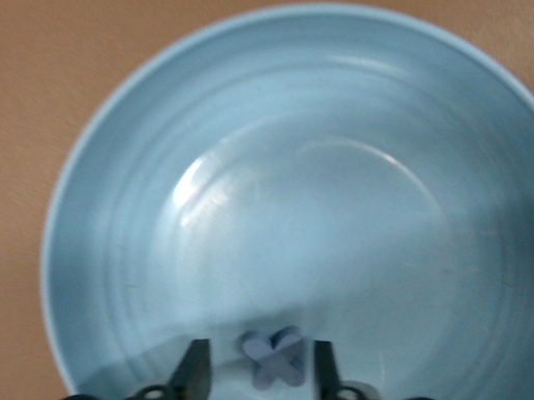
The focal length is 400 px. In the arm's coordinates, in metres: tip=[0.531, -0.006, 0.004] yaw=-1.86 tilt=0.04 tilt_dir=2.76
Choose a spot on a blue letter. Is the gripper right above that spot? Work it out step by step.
Blue letter: pixel (271, 356)
Where the gripper would land: (260, 374)
Gap right in the image ≈ 0.005 m
Gap up in the image ≈ 0.009 m
Image right, in the arm's axes = (cos(yaw), sin(yaw)) = (cos(-1.86), sin(-1.86)) = (-0.285, -0.958)
Image up, in the arm's axes = (-sin(yaw), cos(yaw)) = (0.958, -0.285)
Move = gap right × image right + gap up × image up = 0.005 × (-0.285, -0.958) + 0.009 × (0.958, -0.285) = (0.007, -0.007) m
Target = tip + move = (0.531, -0.006) + (0.007, -0.007) = (0.538, -0.013) m
Distance to move = √(0.007² + (-0.007)²) = 0.010 m
Lined up (within 0.02 m)? 0.010 < 0.02, so yes
